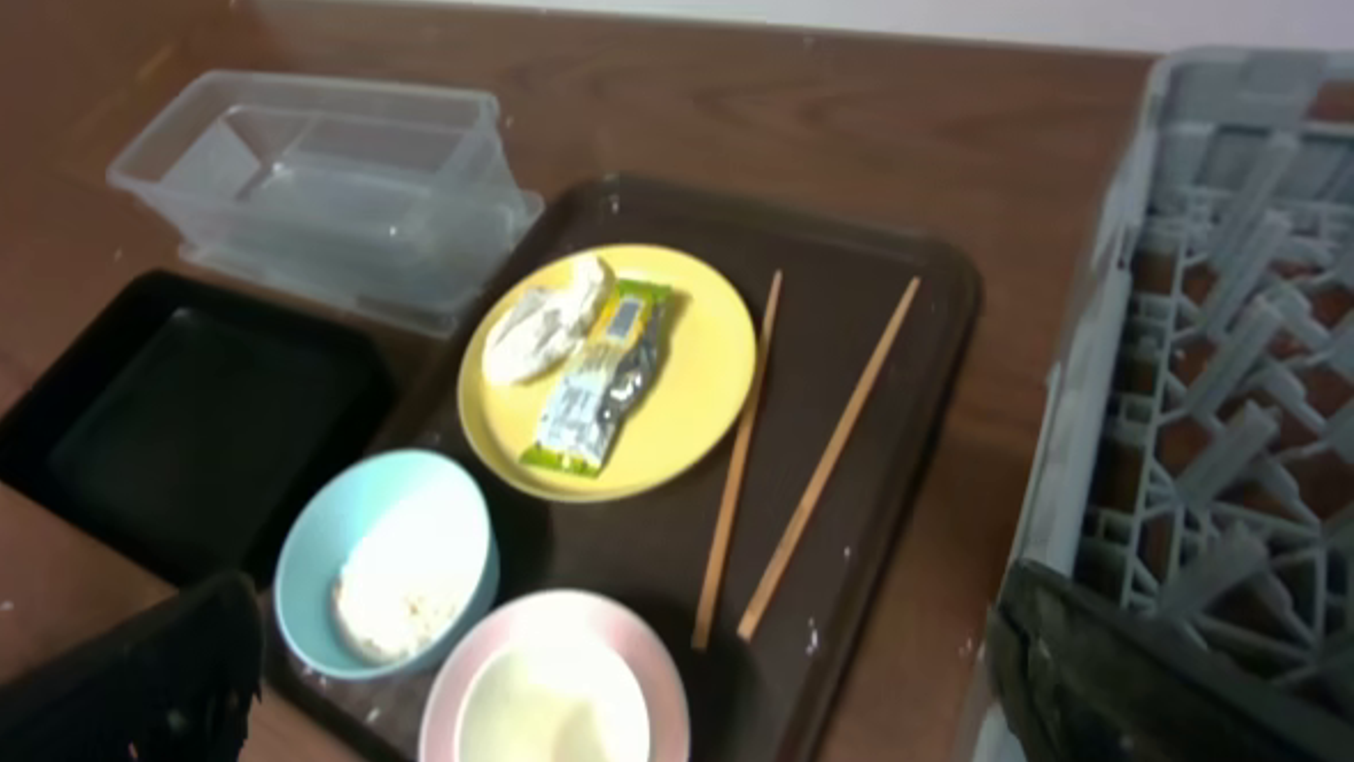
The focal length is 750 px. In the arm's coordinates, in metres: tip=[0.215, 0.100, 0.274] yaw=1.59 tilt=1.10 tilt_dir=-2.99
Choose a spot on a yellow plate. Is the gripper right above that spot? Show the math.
Yellow plate: pixel (678, 423)
Going straight down, the gripper lands: below the picture
Gap right in the picture ≈ -0.033 m
Gap up in the picture ≈ 0.203 m
Picture right, in the arm's axes = (cos(yaw), sin(yaw)) = (cos(1.59), sin(1.59)) = (-0.019, 1.000)
Picture up, in the arm's axes = (-sin(yaw), cos(yaw)) = (-1.000, -0.019)
Move = gap right × picture right + gap up × picture up = -0.033 × (-0.019, 1.000) + 0.203 × (-1.000, -0.019) = (-0.202, -0.037) m
Target = tip + move = (0.215, 0.100) + (-0.202, -0.037) = (0.013, 0.063) m
Length of the move = √((-0.202)² + (-0.037)²) = 0.205 m
Lined up (within 0.02 m)? 0.205 ≥ 0.02, so no
